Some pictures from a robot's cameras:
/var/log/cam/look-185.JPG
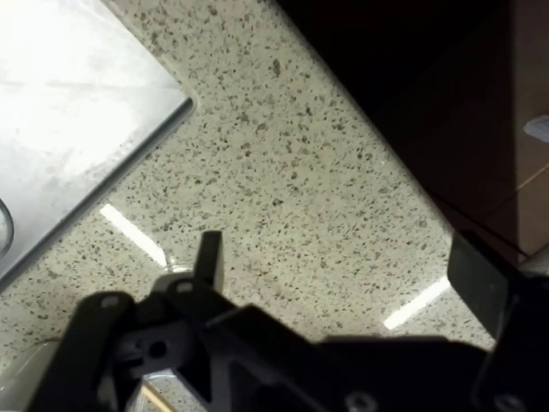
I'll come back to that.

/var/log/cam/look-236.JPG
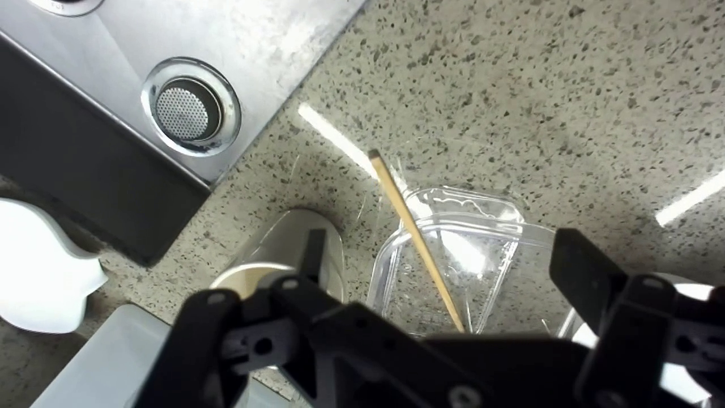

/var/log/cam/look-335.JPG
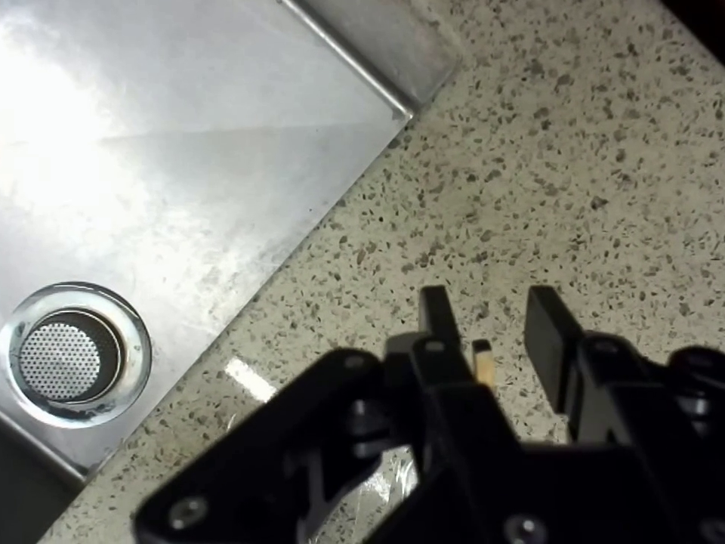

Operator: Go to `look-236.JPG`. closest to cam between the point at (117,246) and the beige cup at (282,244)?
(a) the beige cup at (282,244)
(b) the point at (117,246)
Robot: (a)
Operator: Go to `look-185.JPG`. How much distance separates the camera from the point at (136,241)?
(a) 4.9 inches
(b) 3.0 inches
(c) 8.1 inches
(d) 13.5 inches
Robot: (d)
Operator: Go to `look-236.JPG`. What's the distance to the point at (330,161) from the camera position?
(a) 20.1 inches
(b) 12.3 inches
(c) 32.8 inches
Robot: (b)
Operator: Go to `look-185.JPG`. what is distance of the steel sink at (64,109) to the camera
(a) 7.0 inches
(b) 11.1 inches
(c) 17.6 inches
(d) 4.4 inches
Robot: (c)
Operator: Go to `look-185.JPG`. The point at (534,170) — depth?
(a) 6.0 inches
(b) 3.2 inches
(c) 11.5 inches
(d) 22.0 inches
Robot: (d)
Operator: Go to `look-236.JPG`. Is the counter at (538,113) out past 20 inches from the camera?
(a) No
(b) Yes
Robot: (a)
